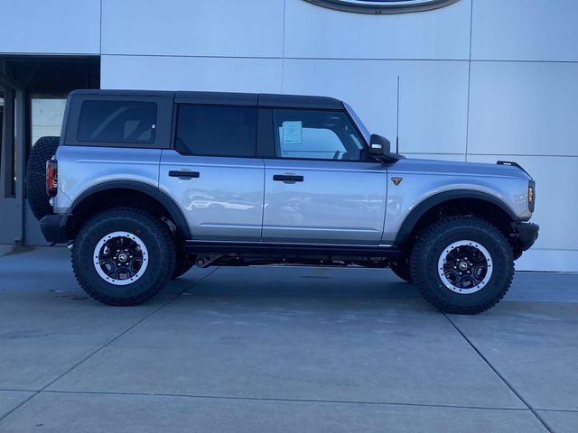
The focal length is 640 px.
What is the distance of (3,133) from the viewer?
13.3 meters

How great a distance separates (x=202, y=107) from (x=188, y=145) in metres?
0.45

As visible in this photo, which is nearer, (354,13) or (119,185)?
(119,185)

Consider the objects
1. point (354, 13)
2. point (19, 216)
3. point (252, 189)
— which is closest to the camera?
point (252, 189)

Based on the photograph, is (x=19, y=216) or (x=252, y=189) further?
(x=19, y=216)

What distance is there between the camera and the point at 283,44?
10.5 meters

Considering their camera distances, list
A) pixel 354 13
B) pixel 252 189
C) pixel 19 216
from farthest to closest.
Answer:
1. pixel 19 216
2. pixel 354 13
3. pixel 252 189

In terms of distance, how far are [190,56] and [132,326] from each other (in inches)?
226

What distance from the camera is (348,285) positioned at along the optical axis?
28.9 feet

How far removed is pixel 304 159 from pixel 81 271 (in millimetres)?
2604

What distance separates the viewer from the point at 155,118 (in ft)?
22.5

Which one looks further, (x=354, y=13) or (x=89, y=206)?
(x=354, y=13)

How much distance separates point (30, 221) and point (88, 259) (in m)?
7.01

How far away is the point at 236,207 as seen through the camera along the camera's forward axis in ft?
21.8

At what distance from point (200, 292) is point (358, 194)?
257 cm

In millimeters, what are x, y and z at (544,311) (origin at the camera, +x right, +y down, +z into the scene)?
(2886, 1078, 7289)

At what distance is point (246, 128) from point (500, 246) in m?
2.92

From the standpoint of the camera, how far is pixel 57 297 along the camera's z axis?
7652mm

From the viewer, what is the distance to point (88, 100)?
689cm

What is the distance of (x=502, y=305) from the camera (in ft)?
24.8

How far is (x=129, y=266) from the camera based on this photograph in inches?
267

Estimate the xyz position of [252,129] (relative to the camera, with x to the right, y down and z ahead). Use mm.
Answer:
(-388, -924, 6828)

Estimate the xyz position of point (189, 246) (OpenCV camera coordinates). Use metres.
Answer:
(-1.06, 0.32, 6.82)
